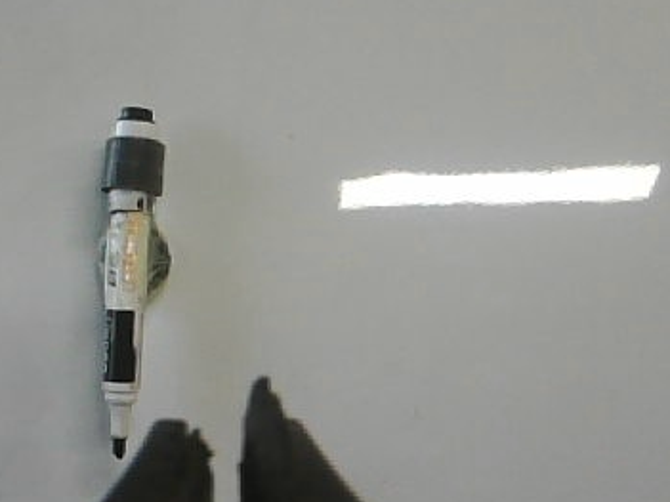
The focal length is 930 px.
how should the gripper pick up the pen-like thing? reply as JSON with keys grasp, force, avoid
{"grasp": "pinch across the barrel, fingers on its left and right sides", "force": "light to moderate", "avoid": "the exposed dark tip"}
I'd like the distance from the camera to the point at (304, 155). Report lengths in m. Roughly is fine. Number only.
0.39
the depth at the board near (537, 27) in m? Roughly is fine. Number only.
0.40
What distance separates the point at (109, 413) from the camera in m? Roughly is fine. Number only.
0.37
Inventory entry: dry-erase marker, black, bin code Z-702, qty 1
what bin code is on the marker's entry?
The bin code is Z-702.
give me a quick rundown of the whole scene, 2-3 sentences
A black and white marker with its tip exposed sits upright in the frame on the left, over a plain light grey surface, with a dark rounded lump partly behind its middle. A bright white strip of glare, probably a reflected light, crosses the upper right. Two dark gripper fingers poke in from the bottom edge.
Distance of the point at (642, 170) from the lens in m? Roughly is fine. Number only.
0.40
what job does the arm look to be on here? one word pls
Grasping
